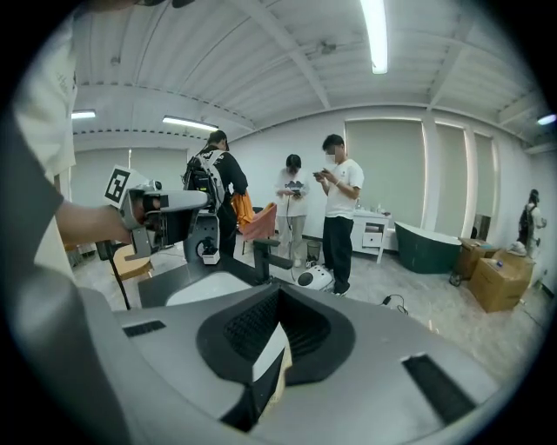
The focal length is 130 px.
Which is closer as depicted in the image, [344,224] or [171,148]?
[344,224]

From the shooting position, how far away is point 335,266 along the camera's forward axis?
1.312 m

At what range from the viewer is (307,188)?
177.5 centimetres

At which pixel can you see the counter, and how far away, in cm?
(165, 287), 41.3 cm

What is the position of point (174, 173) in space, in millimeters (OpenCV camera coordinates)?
(-3349, -1456, 3406)

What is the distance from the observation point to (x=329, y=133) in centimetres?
236.7

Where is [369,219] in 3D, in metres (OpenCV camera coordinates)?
(1.397, 0.010, 1.797)

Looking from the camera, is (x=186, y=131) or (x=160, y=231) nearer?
(x=160, y=231)

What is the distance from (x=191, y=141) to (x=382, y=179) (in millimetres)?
5388

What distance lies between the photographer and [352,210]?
1240 millimetres

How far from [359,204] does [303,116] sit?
220.1cm

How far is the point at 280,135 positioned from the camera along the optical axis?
2.953 metres

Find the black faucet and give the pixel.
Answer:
(260, 253)

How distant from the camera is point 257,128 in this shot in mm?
3045

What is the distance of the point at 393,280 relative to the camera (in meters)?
1.361

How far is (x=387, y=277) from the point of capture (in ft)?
4.722

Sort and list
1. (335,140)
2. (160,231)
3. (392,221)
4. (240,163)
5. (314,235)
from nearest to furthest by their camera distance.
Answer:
(160,231) → (335,140) → (392,221) → (314,235) → (240,163)

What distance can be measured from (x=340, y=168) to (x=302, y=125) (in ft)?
7.006
